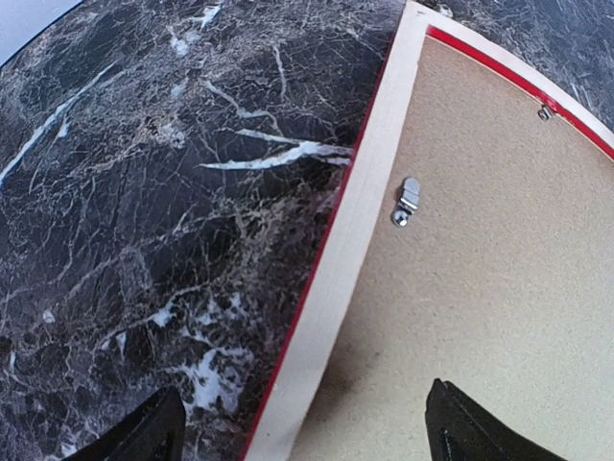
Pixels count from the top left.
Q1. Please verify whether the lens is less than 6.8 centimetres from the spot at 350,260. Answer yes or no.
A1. No

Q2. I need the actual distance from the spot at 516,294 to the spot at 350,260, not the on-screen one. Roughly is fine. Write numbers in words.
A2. Nine centimetres

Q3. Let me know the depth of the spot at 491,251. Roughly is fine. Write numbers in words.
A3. Fourteen centimetres

